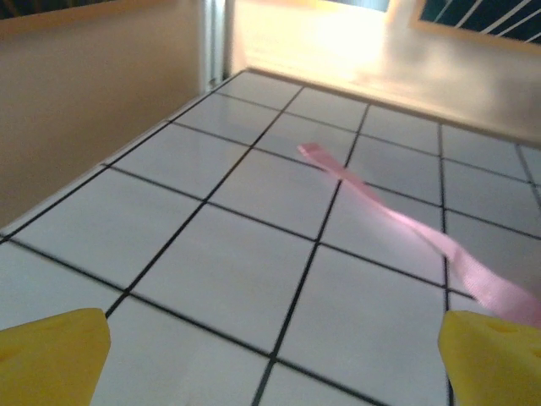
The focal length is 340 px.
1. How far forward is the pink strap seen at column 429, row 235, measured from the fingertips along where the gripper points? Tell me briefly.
Approximately 163 mm.
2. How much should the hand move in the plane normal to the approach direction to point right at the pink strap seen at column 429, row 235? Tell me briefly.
Shift 128 mm to the right and 70 mm down.
